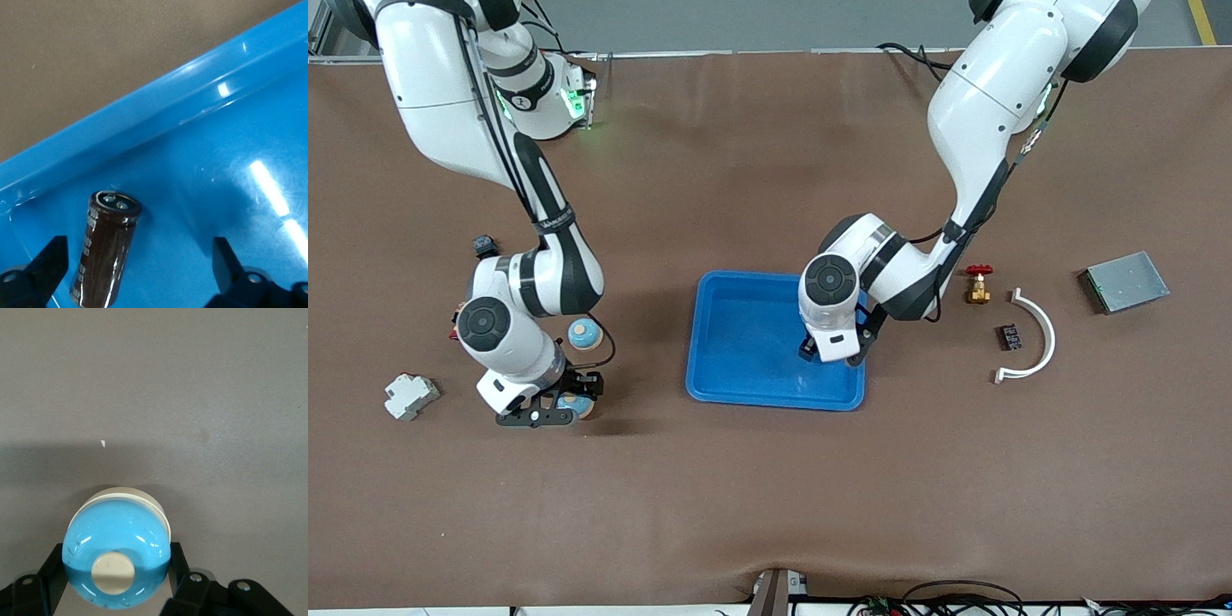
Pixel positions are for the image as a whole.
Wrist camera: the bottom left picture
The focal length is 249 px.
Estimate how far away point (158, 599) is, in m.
0.181
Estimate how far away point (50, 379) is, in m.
0.174
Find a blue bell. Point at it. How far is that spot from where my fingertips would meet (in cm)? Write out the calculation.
Where the fingertips would meet: at (117, 553), depth ≈ 16.4 cm
Blue bell: at (118, 555), depth ≈ 11.0 cm
Forward = object depth - fingertip depth = 11.0 - 16.4 = -5.4 cm
Right of the fingertips ≈ 0.4 cm
Down from the fingertips ≈ -1.9 cm
Total distance = √(forward² + right² + down²) = √((-5.4)² + 0.4² + (-1.9)²) = 5.7 cm
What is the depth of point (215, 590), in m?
0.110
